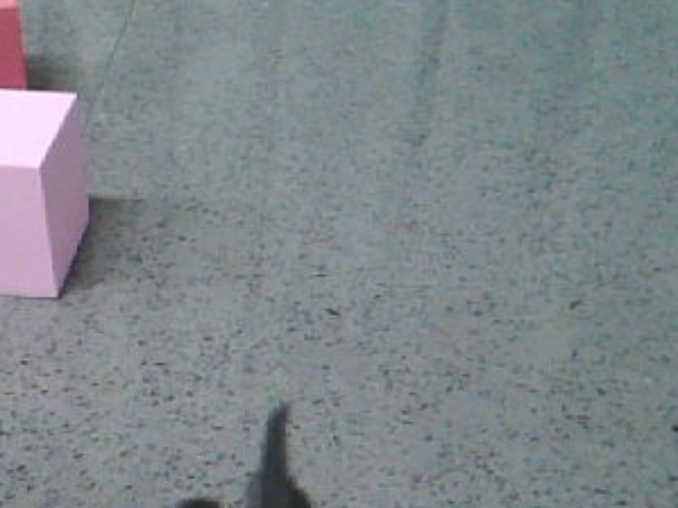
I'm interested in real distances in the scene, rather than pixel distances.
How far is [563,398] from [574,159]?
17.4 cm

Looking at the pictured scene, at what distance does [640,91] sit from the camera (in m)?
0.60

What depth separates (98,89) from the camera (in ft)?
1.90

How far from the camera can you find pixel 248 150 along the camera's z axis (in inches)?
20.96

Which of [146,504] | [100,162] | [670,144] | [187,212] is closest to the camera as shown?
[146,504]

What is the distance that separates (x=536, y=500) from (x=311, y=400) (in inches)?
3.19

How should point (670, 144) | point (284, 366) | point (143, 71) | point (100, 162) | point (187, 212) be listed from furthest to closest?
point (143, 71)
point (670, 144)
point (100, 162)
point (187, 212)
point (284, 366)

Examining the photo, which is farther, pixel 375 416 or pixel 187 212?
pixel 187 212

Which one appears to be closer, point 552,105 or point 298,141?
point 298,141

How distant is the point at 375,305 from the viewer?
0.43m

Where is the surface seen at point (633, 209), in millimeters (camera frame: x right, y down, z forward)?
(127, -19, 504)

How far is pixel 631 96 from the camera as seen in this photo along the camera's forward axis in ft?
1.96

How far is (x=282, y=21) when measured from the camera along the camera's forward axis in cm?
66.2

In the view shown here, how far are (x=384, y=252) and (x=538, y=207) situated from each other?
80 mm

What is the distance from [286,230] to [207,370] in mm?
98

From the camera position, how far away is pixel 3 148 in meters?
0.40

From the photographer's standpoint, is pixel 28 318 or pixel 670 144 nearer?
pixel 28 318

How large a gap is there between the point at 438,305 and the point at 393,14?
0.955 ft

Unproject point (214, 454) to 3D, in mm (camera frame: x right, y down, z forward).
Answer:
(-41, 66, 361)

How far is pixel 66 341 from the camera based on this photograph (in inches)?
15.93

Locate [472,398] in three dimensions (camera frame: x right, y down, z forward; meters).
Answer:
(0.046, 0.050, 0.392)

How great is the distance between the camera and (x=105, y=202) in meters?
0.49

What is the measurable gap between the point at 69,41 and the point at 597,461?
1.305 feet
